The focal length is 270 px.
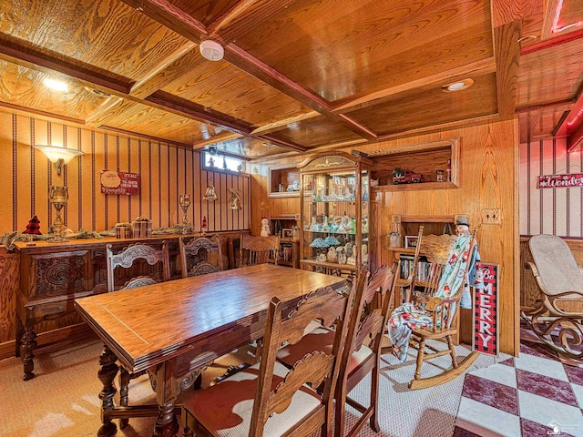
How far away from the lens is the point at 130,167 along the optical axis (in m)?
3.34

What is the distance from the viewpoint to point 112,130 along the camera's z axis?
10.1 feet

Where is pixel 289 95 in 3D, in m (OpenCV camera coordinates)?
(-0.02, -0.97, 2.14)

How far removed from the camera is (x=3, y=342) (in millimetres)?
2486

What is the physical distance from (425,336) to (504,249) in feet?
4.23

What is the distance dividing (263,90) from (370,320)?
1.84 meters

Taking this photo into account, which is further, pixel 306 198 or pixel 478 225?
pixel 306 198

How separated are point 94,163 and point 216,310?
8.68 feet

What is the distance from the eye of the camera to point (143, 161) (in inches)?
136

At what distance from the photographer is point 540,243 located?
122 inches

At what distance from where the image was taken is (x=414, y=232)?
3.39m

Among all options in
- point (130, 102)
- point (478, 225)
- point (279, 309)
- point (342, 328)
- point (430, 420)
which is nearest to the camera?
point (279, 309)

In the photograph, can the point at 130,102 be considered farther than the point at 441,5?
Yes

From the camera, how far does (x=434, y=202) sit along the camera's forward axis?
10.1ft

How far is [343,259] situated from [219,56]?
269 cm

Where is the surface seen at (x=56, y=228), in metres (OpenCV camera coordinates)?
(-2.29, 0.09, 2.66)

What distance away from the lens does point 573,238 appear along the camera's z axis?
132 inches

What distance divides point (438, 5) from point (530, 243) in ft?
9.79

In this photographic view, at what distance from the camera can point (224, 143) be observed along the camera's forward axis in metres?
3.64

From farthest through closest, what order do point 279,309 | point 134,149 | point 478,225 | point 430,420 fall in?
point 134,149 > point 478,225 > point 430,420 > point 279,309

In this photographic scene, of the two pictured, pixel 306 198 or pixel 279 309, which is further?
pixel 306 198

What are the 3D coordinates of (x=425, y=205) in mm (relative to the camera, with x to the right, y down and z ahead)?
(1540, -151, 3129)

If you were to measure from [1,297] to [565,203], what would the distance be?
6152 millimetres
